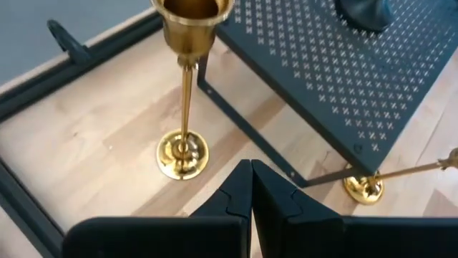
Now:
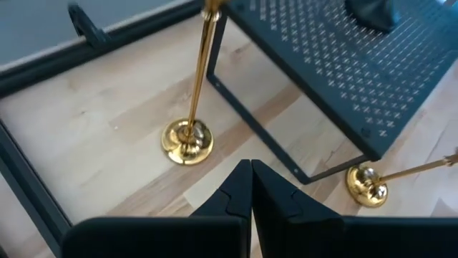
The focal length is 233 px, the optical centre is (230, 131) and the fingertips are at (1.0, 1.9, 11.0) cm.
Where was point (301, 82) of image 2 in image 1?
[291, 100]
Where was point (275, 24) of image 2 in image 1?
[262, 36]
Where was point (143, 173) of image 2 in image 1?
[141, 190]
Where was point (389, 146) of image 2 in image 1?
[381, 161]
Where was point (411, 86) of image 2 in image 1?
[405, 91]
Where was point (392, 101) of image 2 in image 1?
[385, 110]
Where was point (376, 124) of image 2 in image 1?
[369, 138]
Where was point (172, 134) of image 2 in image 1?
[166, 147]
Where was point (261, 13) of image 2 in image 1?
[247, 24]
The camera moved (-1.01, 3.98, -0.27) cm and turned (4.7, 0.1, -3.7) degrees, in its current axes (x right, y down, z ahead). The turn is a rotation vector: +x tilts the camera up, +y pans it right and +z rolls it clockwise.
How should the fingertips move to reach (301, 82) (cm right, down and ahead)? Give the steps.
Match in image 1: (291, 100)
Lens distortion: small
With the camera's turn undone = (291, 100) rotated by (-4.7, -0.1, 3.7) degrees = (291, 123)
Shift in y = 123 − 82 = 41 px
Pixels from centre = 123 − 131 = -8 px
Depth = (focal length × move down − pixels from centre × move ahead) ÷ shift = (233 × 3.98 − (-8) × (-0.27)) ÷ 41 = (927.34 − 2.16) ÷ 41 = 925.18 ÷ 41 = 22.6 cm
Right of the camera = (x − centre x) × depth ÷ focal length = (301 − 230) × 22.6 ÷ 233 = 6.9 cm
Down from the camera = (y − centre y) × depth ÷ focal length = (82 − 131) × 22.6 ÷ 233 = -4.8 cm
Offset = (right, down, depth) − fingertips = (6.9, -4.8, 22.6) − (1.0, 1.9, 11.0) = (5.9, -6.7, 11.6) cm
Would closing now pinch that exact spot? no
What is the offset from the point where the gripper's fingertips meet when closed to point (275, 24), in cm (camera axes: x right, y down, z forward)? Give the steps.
Match in image 1: (262, 36)
Lens distortion: small
With the camera's turn undone = (262, 36) rotated by (-4.7, -0.1, 3.7) degrees = (266, 60)
Shift in y = 60 − 24 = 36 px
Pixels from centre = 60 − 131 = -71 px
Depth = (focal length × move down − pixels from centre × move ahead) ÷ shift = (233 × 3.98 − (-71) × (-0.27)) ÷ 36 = (927.34 − 19.17) ÷ 36 = 908.17 ÷ 36 = 25.2 cm
Right of the camera = (x − centre x) × depth ÷ focal length = (275 − 230) × 25.2 ÷ 233 = 4.9 cm
Down from the camera = (y − centre y) × depth ÷ focal length = (24 − 131) × 25.2 ÷ 233 = -11.6 cm
Offset = (right, down, depth) − fingertips = (4.9, -11.6, 25.2) − (1.0, 1.9, 11.0) = (3.9, -13.5, 14.2) cm
Would closing now pinch that exact spot? no
